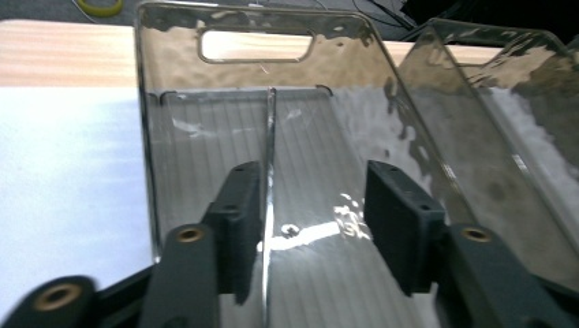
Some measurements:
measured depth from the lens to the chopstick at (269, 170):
222 millimeters
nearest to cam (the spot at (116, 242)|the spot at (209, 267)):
the spot at (209, 267)
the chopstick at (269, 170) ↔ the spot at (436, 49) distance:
163 millimeters
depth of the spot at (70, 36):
258 millimeters
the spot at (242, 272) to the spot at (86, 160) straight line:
170 millimeters
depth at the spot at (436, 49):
235 millimeters
